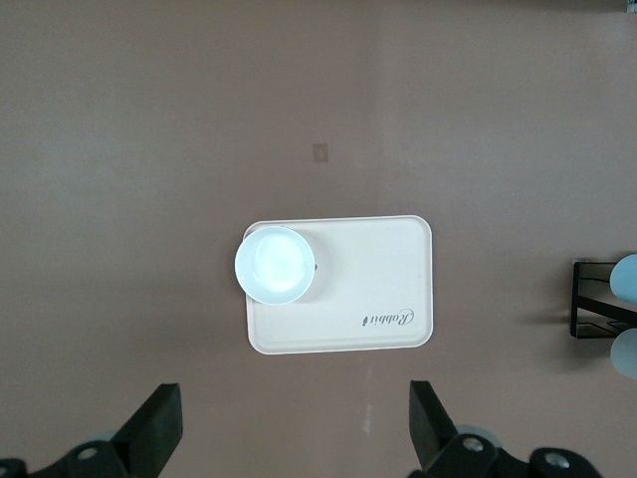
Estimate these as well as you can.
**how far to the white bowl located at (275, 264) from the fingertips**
17.7 in

